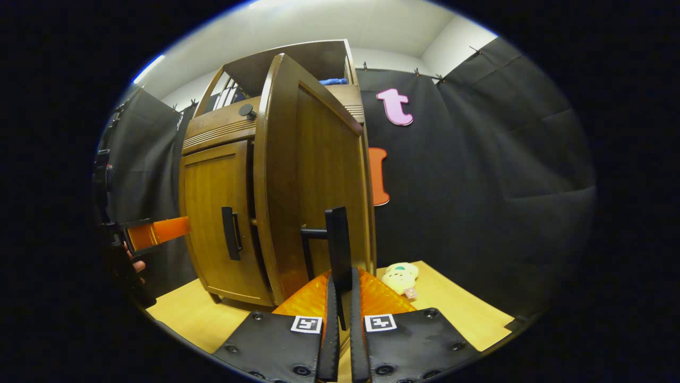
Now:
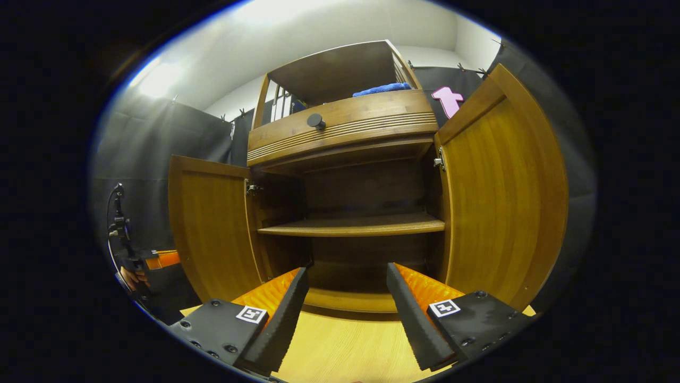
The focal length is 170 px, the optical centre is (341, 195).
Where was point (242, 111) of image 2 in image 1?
[193, 102]
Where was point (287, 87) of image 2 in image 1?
[237, 80]
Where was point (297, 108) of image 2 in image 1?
[238, 99]
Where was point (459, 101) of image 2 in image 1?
[403, 103]
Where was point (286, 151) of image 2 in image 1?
[217, 140]
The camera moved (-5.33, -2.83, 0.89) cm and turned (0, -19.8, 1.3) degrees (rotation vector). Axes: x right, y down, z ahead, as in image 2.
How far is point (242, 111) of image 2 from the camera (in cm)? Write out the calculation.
In image 1: (193, 102)
Lens distortion: too large to triangulate
Depth by eye ≈ 119.5 cm
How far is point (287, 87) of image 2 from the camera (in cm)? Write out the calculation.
In image 1: (237, 80)
Lens distortion: too large to triangulate
Depth by eye ≈ 72.6 cm
